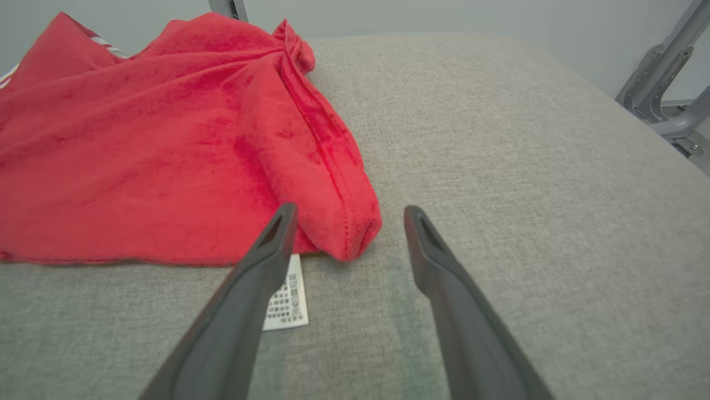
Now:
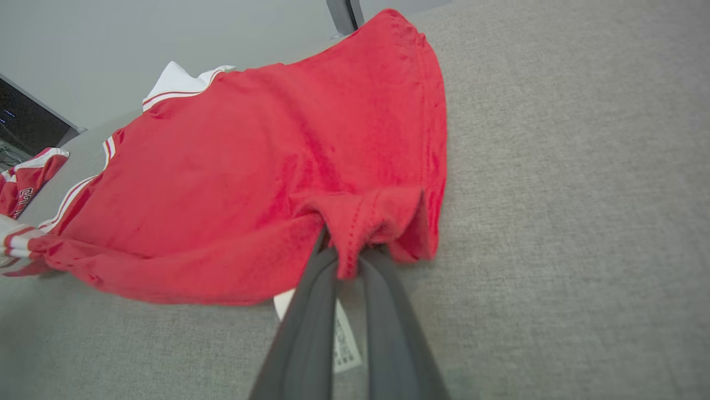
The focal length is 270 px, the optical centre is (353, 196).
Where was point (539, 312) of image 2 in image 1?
[340, 304]
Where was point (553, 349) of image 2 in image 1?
[349, 343]
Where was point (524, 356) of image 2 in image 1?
[318, 355]
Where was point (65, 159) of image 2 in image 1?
out of view
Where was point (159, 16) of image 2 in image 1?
out of view
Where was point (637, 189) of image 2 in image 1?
[437, 187]
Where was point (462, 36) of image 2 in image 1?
[321, 60]
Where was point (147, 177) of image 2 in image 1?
out of view
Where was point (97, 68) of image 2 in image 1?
out of view
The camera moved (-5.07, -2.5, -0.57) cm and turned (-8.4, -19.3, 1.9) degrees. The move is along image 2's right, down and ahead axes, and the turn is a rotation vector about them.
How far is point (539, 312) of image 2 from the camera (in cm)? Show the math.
In image 1: (340, 304)
Lens distortion: small
With the camera's turn undone = (340, 304) rotated by (8.4, 19.3, -1.9) degrees = (435, 262)
Parallax in x = 435 − 539 = -104 px
Pixels from centre = 435 − 353 = 82 px
Depth = (focal length × move right − pixels from centre × move ahead) ÷ parallax = (270 × (-5.07) − 82 × (-0.57)) ÷ (-104) = (-1368.9 − (-46.74)) ÷ (-104) = -1322.16 ÷ (-104) = 12.7 cm
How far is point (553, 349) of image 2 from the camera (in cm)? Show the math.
In image 1: (349, 343)
Lens distortion: too large to triangulate
Depth ≈ 11.3 cm
